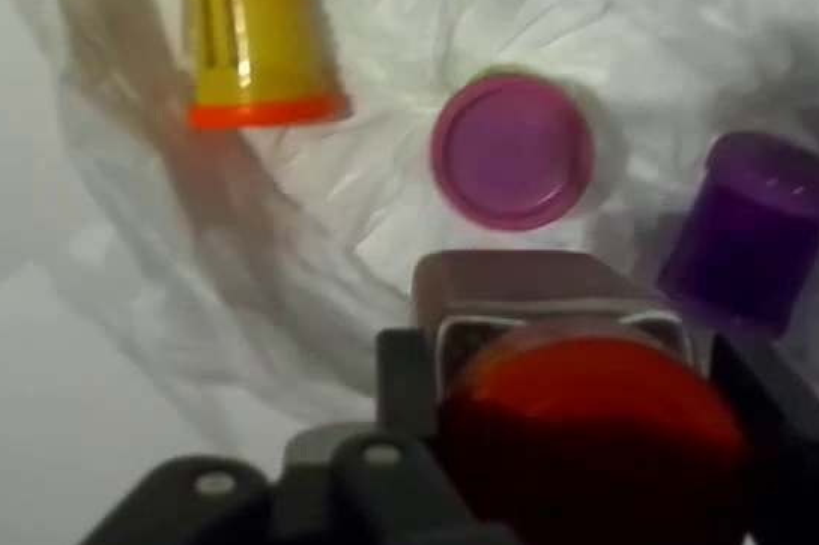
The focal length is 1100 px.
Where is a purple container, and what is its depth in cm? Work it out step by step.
Location: (773, 198)
Endpoints: (714, 329), (794, 144)
Size in pixels = √((794 − 714)² + (329 − 144)²) = 202 px
Actual size ≈ 6.5 cm
Depth = focal length × actual size ÷ size in pixels = 1100 × 6.5 ÷ 202 = 35.4 cm
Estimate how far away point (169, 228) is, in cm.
35.1
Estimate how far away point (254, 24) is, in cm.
36.1
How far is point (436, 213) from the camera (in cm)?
40.6
